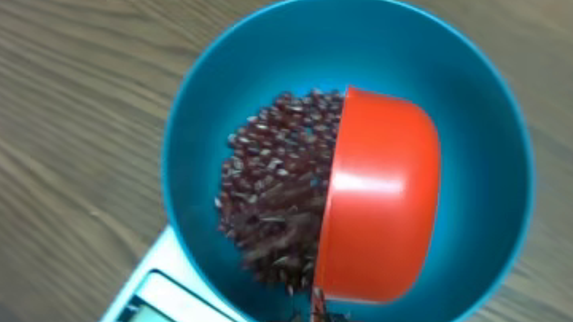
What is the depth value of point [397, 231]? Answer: 127 millimeters
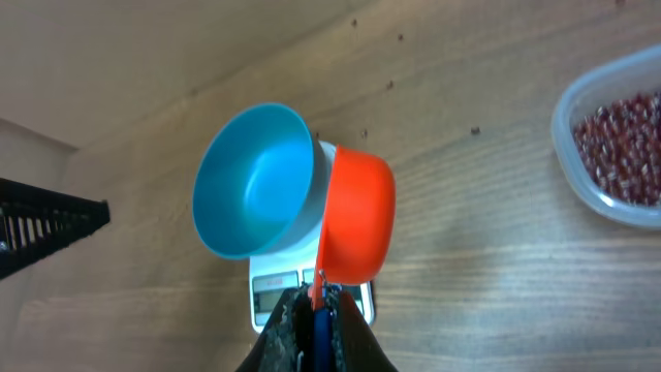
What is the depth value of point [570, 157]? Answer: 228 millimeters
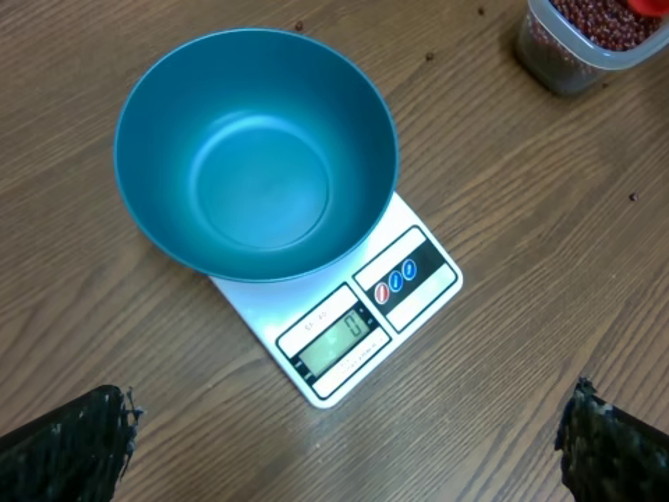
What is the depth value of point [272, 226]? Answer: 324 millimeters
